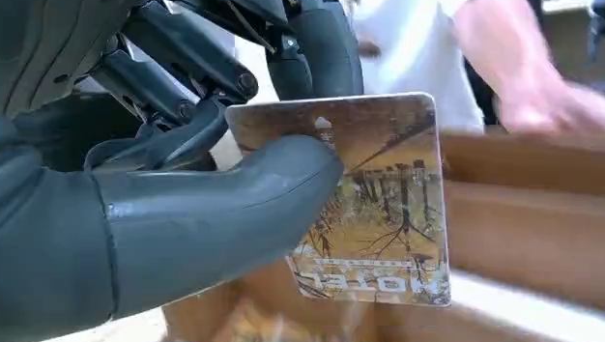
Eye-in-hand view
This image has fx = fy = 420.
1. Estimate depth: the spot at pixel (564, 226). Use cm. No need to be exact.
Roughly 19cm
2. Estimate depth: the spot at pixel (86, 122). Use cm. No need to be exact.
Roughly 71cm
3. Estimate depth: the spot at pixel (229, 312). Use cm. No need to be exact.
Roughly 25cm
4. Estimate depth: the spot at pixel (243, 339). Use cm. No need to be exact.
Roughly 23cm
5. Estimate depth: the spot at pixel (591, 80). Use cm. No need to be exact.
Roughly 224cm
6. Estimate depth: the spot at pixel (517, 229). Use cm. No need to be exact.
Roughly 20cm
